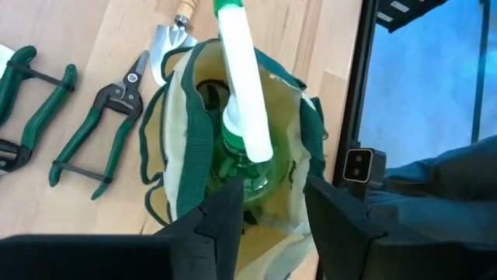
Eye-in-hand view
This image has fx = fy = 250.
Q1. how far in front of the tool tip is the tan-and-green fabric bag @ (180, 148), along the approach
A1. ~63 mm.

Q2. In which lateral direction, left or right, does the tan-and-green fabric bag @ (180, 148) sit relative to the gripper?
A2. Left.

